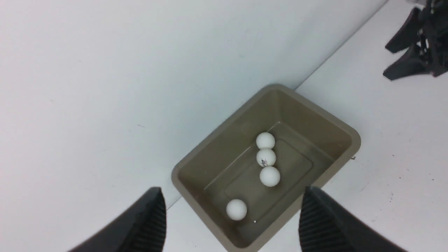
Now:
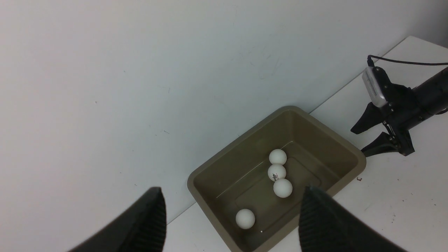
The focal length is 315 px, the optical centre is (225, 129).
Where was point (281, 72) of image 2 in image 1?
[263, 49]
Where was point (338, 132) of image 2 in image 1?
[329, 109]
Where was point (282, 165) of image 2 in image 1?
[271, 149]
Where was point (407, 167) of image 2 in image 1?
[401, 141]
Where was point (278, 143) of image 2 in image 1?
[264, 125]
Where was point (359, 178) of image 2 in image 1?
[353, 157]
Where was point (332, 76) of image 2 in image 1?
[318, 48]
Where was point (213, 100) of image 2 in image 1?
[191, 86]
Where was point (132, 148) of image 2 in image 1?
[103, 147]
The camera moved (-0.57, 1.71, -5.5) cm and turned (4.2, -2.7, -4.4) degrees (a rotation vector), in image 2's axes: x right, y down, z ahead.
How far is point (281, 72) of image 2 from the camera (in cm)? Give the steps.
Match in image 1: (263, 49)
Lens distortion: small
With the camera's turn undone = (263, 49) rotated by (-4.2, 2.7, 4.4) degrees = (283, 76)
Parallax in y = 76 − 72 = 4 px, too small to triangulate
Depth by eye ≈ 65.5 cm
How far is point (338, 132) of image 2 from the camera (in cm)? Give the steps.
Match in image 1: (329, 109)
Lens distortion: small
With the camera's turn undone = (329, 109) rotated by (-4.2, 2.7, 4.4) degrees = (346, 141)
Parallax in y = 141 − 132 = 9 px, too small to triangulate
Depth by eye ≈ 75.7 cm
